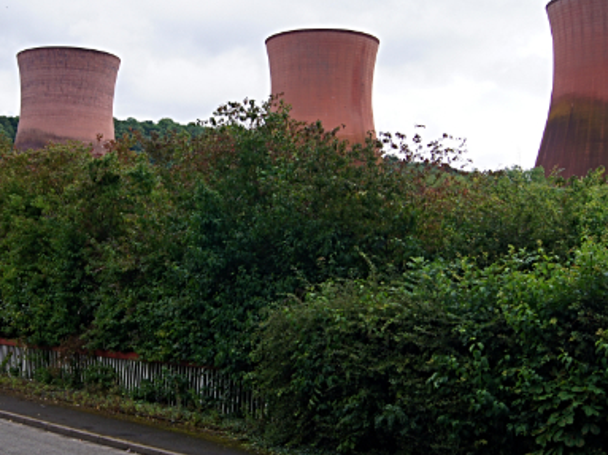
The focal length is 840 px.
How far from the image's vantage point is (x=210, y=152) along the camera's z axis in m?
11.3

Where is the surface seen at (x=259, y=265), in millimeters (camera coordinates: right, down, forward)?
(-531, 451, 10019)

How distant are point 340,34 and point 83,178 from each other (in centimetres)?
1717

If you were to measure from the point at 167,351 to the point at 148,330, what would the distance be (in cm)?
52

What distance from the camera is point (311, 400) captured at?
819cm

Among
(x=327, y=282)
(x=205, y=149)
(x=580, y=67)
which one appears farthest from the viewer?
(x=580, y=67)

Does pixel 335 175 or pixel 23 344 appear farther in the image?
pixel 23 344

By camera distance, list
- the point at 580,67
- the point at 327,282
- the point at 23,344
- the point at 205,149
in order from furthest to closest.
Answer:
the point at 580,67
the point at 23,344
the point at 205,149
the point at 327,282

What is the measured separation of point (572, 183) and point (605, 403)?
485 cm

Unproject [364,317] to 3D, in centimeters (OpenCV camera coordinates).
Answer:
(54, 82, 784)

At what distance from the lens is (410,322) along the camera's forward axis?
7.61 meters

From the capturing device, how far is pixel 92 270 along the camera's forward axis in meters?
12.1

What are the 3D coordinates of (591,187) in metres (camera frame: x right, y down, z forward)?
(3.73, -0.53, 11.67)

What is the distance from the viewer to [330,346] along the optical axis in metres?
8.08

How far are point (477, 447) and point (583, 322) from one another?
1.36 metres

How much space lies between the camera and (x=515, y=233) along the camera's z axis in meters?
9.78

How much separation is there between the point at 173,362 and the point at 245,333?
5.69ft

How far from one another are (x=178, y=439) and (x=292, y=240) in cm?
258

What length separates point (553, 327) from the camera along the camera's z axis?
6970 mm

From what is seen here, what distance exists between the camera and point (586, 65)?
29495 millimetres

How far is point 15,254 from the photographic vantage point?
13.5 metres

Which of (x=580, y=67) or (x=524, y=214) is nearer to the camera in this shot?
(x=524, y=214)

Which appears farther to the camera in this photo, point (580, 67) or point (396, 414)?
point (580, 67)
